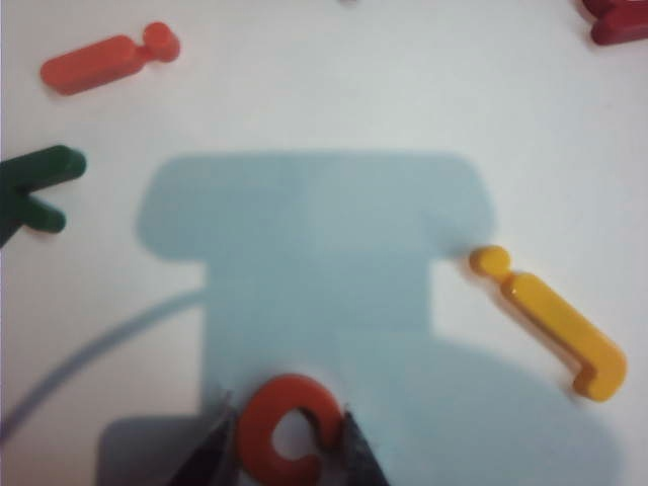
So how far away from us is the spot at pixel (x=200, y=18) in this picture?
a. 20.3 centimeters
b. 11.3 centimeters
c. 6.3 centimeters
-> b.
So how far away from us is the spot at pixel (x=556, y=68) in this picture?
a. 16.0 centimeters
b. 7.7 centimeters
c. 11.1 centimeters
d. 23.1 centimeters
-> c.
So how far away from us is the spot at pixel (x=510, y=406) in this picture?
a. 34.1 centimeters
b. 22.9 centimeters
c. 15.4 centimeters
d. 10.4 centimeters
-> d.
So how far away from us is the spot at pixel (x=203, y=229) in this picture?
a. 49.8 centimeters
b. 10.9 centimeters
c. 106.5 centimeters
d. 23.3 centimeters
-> b.
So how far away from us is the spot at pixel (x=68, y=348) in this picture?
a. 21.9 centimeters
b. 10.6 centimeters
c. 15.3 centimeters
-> b.
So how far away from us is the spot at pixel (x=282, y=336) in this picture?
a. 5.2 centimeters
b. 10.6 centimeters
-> b.
